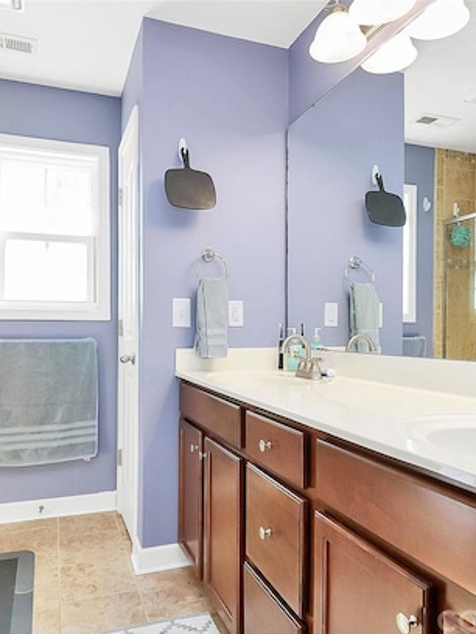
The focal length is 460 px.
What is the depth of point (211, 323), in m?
2.002
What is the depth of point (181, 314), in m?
2.045
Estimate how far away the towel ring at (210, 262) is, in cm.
208.0
